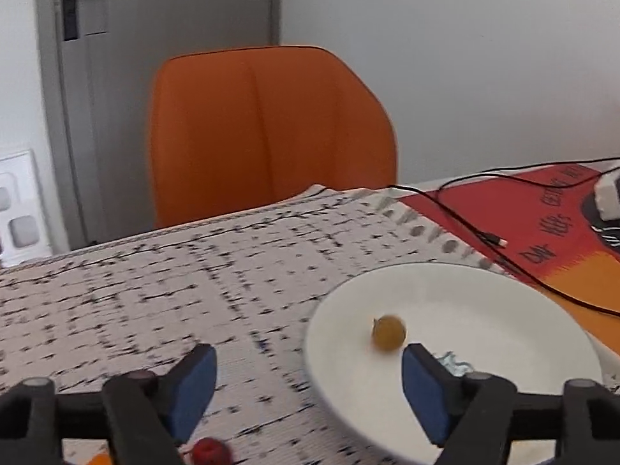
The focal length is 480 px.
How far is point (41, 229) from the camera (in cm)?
149.2
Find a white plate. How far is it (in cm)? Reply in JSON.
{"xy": [508, 319], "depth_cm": 35.2}
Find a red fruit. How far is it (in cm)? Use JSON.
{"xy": [210, 457], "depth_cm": 24.0}
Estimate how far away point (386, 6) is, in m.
1.190
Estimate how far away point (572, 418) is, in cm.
7.5
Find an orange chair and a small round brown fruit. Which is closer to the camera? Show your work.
Orange chair: pixel (266, 128), depth: about 83.1 cm
Small round brown fruit: pixel (388, 332), depth: about 33.1 cm
Depths: 33.1 < 83.1
Answer: small round brown fruit
